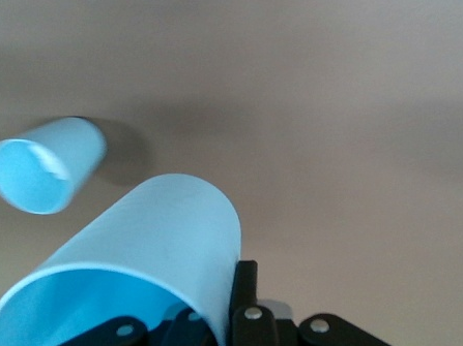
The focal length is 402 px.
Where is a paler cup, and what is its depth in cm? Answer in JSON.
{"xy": [41, 163], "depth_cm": 39.5}
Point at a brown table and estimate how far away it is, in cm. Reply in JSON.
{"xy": [394, 39], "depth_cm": 34.0}
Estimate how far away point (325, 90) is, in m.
0.368
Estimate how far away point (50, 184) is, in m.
0.389
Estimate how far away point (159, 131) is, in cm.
41.3
